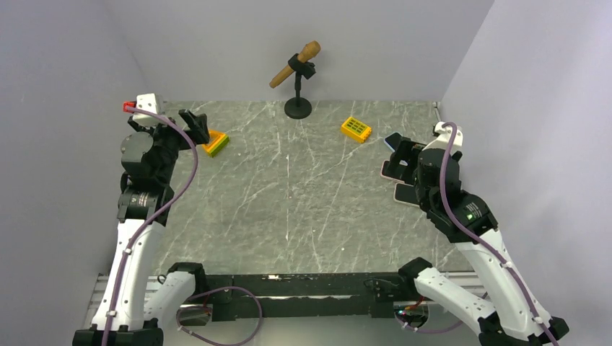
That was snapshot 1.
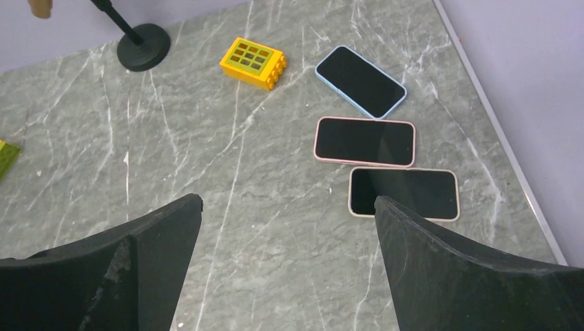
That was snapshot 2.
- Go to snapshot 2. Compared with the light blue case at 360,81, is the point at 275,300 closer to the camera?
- yes
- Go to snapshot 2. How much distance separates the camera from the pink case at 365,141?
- 0.461 m, roughly.
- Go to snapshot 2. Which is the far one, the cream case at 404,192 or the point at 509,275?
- The cream case at 404,192, it's more distant.
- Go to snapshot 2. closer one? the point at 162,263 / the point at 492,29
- Closer: the point at 162,263
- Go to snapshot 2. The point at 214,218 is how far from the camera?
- I'd estimate 0.468 m.
